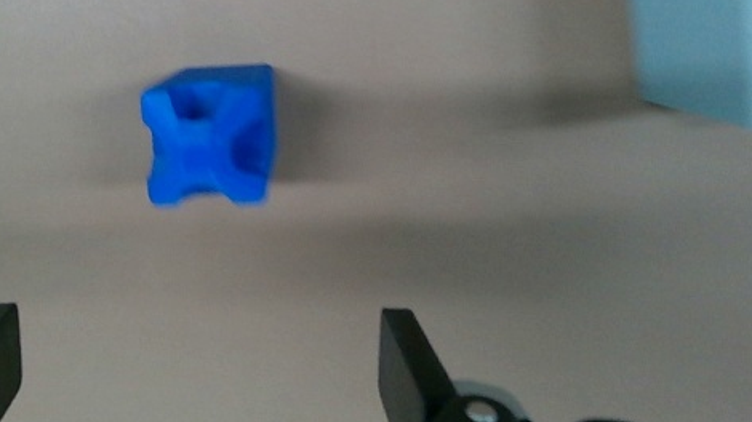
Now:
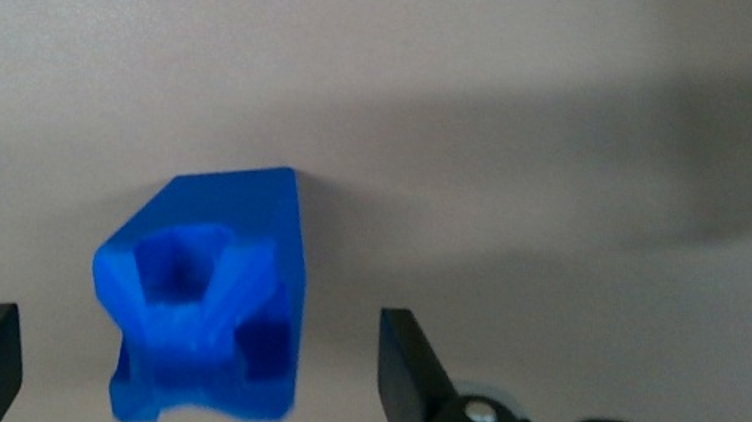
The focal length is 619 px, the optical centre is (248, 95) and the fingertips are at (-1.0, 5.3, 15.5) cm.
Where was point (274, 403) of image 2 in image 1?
[255, 192]
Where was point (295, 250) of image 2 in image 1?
[271, 109]
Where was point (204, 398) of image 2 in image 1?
[211, 184]
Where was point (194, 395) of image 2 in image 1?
[205, 182]
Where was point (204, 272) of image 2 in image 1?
[213, 105]
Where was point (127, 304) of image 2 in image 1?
[163, 121]
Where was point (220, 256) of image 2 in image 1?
[222, 96]
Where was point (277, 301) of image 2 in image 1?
[258, 131]
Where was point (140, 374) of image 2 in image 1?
[172, 163]
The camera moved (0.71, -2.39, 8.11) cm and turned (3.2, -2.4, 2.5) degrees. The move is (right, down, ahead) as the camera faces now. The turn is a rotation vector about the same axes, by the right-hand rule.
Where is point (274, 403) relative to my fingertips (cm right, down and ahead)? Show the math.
Same point in image 1: (255, 192)
Lens distortion: small
Corrected for the turn = (255, 192) rotated by (-3.2, 2.4, -2.5) degrees = (286, 227)
Shift in y = 227 − 403 = -176 px
Pixels from centre = 227 − 95 = 132 px
Depth = (focal length × move down − pixels from centre × move ahead) / shift = (619 × (-2.39) − 132 × 8.11) / (-176) = (-1479.41 − 1070.52) / (-176) = -2549.93 / (-176) = 14.5 cm
Right of the camera = (x − centre x) × depth / focal length = (274 − 248) × 14.5 / 619 = 0.6 cm
Down from the camera = (y − centre y) × depth / focal length = (403 − 95) × 14.5 / 619 = 7.2 cm
From the fingertips = (right, down, depth) − fingertips = (0.6, 7.2, 14.5) − (-1.0, 5.3, 15.5) = (1.6, 1.9, -1.0) cm
If I closed now, would that point be between the fingertips? no
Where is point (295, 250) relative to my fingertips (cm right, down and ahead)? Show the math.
Same point in image 1: (271, 109)
Lens distortion: small
Corrected for the turn = (271, 109) rotated by (-3.2, 2.4, -2.5) degrees = (298, 142)
Shift in y = 142 − 250 = -108 px
Pixels from centre = 142 − 95 = 47 px
Depth = (focal length × move down − pixels from centre × move ahead) / shift = (619 × (-2.39) − 47 × 8.11) / (-108) = (-1479.41 − 381.17) / (-108) = -1860.58 / (-108) = 17.2 cm
Right of the camera = (x − centre x) × depth / focal length = (295 − 248) × 17.2 / 619 = 1.3 cm
Down from the camera = (y − centre y) × depth / focal length = (250 − 95) × 17.2 / 619 = 4.3 cm
From the fingertips = (right, down, depth) − fingertips = (1.3, 4.3, 17.2) − (-1.0, 5.3, 15.5) = (2.3, -1.0, 1.7) cm
If I closed now, would that point be between the fingertips? no
